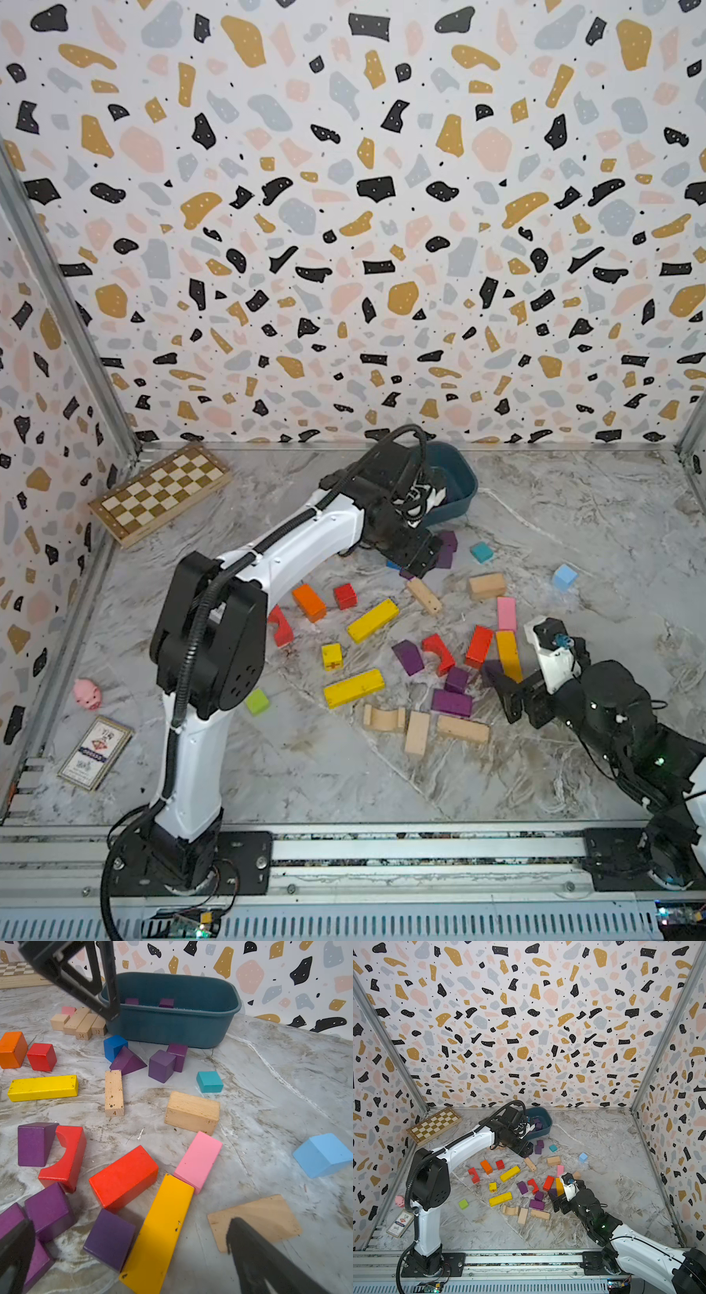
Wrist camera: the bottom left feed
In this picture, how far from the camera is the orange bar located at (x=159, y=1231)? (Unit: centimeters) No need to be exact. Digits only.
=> 16
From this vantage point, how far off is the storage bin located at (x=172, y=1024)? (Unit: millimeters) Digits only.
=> 319
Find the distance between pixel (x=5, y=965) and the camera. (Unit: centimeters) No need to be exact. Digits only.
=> 47
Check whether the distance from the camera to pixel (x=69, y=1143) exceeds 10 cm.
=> Yes
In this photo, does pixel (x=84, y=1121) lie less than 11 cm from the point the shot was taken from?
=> No
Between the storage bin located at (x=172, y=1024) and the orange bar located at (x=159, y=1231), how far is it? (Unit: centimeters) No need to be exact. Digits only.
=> 27
